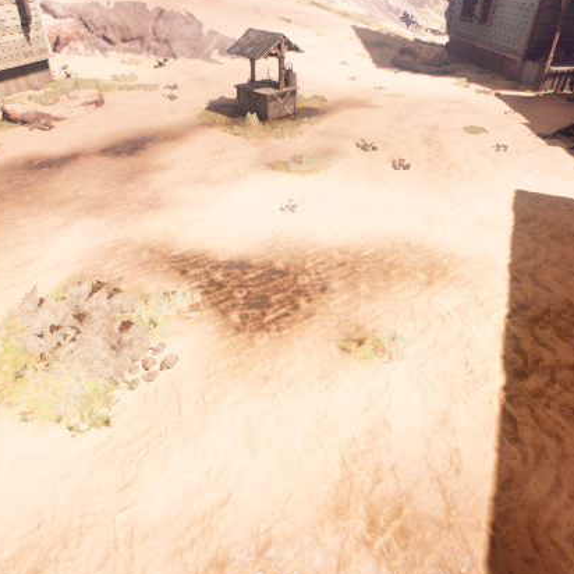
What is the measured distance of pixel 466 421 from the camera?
4.81 metres

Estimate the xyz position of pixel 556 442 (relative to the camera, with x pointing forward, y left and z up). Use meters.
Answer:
(4.65, -2.78, -1.58)

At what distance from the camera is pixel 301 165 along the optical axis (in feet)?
33.4

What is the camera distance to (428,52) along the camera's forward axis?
2012 cm

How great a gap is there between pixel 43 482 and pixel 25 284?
3.37 metres

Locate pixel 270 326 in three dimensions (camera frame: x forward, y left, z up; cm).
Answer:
(597, 21, -51)

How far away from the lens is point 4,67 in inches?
569

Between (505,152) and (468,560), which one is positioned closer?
(468,560)

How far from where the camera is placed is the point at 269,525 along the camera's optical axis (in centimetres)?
401

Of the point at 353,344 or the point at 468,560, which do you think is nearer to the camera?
the point at 468,560

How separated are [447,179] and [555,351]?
17.6ft

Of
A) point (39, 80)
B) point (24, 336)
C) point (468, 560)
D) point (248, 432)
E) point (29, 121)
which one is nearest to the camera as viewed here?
point (468, 560)

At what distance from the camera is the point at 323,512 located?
4.10m

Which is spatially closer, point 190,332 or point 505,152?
point 190,332

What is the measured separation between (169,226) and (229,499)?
510 centimetres

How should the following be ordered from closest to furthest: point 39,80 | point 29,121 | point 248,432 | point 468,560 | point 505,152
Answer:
point 468,560 → point 248,432 → point 505,152 → point 29,121 → point 39,80

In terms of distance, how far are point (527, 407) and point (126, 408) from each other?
4386mm

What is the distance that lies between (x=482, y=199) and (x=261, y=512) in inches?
299

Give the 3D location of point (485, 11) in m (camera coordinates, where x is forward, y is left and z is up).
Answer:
(20.31, -9.49, 13.16)

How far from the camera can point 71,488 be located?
14.0 ft

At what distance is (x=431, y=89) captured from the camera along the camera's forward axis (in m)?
17.1

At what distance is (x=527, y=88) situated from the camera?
1707cm

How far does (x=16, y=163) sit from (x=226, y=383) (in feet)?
28.5
